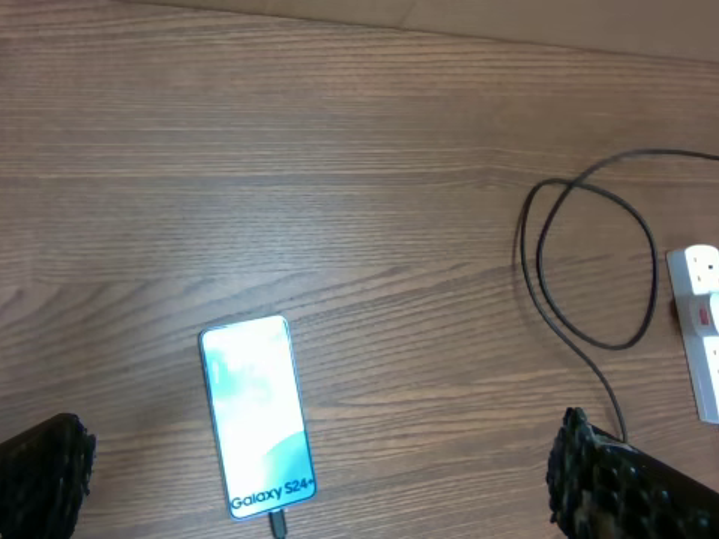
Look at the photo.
Question: What is the remaining forward travel for the fingers to reach the phone @ (x=244, y=349)? Measure in inches.
Answer: Around 10.7 inches.

Question: Is the phone @ (x=244, y=349) left or right of the robot hand?
Answer: Left.

